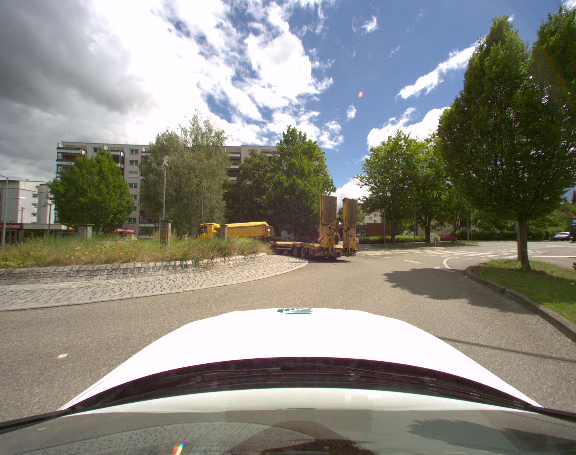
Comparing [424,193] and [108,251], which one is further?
[424,193]

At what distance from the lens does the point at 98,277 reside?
19.9 feet

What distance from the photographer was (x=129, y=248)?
7.10 metres

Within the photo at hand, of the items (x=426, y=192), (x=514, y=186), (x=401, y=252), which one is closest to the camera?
(x=514, y=186)

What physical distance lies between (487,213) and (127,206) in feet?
94.3

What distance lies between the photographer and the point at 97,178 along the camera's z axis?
810 inches

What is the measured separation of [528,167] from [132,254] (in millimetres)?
13211

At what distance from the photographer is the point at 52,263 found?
6.33 metres

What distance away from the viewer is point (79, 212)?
1999 centimetres

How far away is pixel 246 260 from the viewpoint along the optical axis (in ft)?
30.0

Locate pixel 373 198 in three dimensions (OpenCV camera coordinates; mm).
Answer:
(12234, -4160, 32196)

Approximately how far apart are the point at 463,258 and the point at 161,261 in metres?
16.7

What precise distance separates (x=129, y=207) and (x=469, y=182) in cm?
2842

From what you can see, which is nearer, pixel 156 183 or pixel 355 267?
pixel 355 267

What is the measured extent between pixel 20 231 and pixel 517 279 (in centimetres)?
5033

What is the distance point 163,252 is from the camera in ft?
24.4

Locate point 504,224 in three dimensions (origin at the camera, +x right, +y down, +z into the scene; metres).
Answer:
(46.22, -0.44, 46.87)

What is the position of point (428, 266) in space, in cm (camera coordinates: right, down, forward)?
(664, 192, 1047)

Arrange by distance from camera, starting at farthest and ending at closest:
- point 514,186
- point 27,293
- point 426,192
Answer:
point 426,192, point 514,186, point 27,293

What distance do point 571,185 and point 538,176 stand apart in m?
1.25

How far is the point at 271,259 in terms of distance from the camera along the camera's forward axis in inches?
437

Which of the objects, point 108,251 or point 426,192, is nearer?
point 108,251

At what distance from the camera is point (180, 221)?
2891cm
